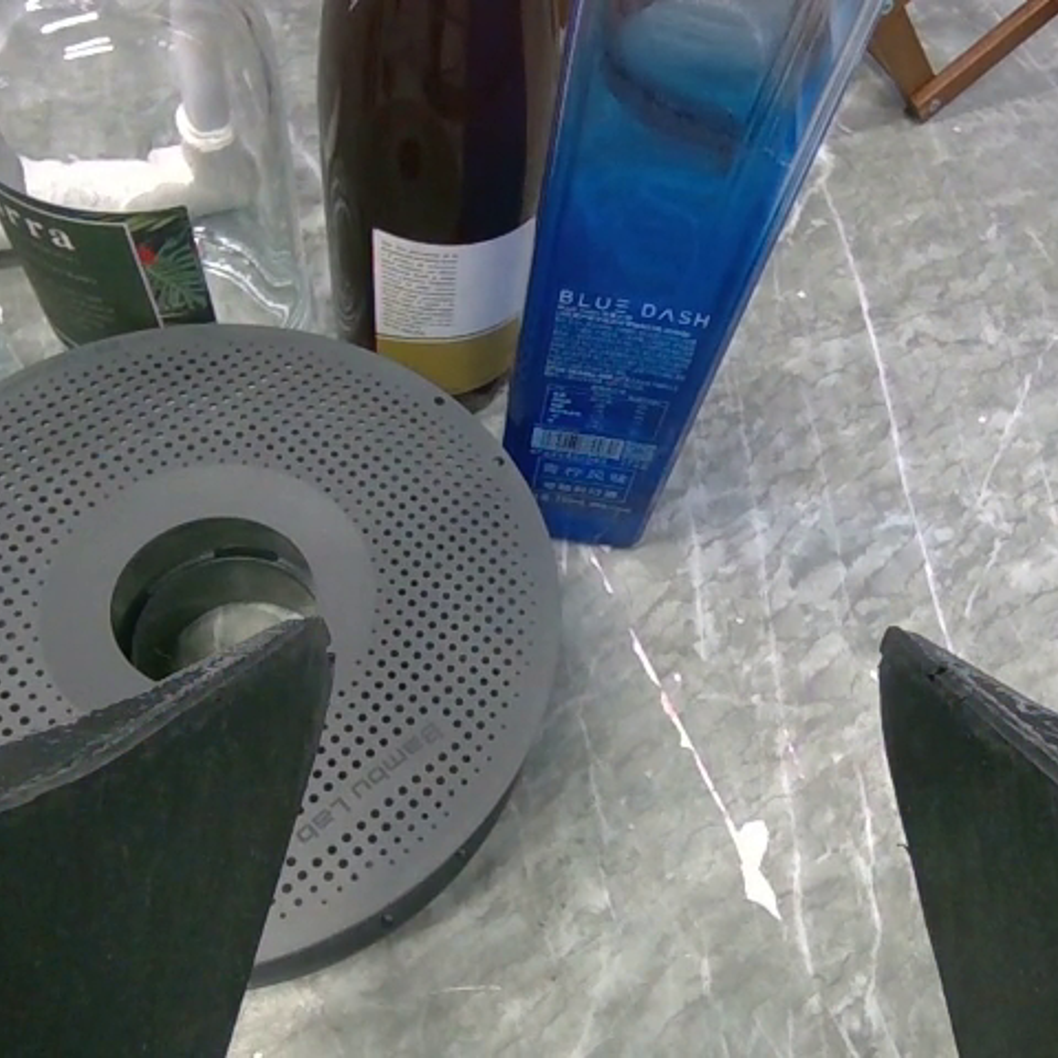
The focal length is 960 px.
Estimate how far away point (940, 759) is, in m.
0.119
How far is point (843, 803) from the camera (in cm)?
35.3
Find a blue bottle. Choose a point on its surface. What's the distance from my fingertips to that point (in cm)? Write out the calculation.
Where the fingertips would meet: at (602, 647), depth ~ 14.9 cm
Blue bottle: at (704, 78), depth ~ 20.1 cm
Ahead = object depth - fingertip depth = 20.1 - 14.9 = 5.2 cm
Right of the fingertips ~ 1.9 cm
Down from the fingertips ~ -11.4 cm
Total distance = sqrt(ahead**2 + right**2 + down**2) = sqrt(5.2**2 + 1.9**2 + (-11.4)**2) = 12.7 cm
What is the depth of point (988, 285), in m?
0.508
